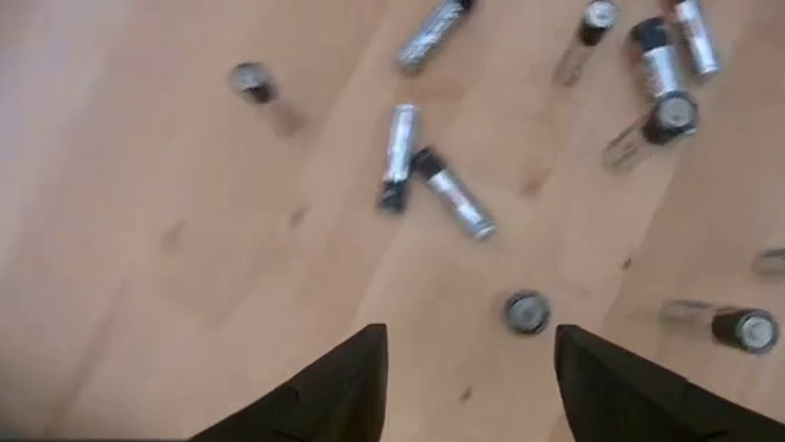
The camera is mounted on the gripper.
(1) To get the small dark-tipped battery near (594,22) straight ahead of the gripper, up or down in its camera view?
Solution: up
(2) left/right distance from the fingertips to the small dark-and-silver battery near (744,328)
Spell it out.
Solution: three inches right
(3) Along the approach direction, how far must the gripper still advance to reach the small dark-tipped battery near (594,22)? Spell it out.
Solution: three inches
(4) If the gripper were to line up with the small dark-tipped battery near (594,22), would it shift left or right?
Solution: right
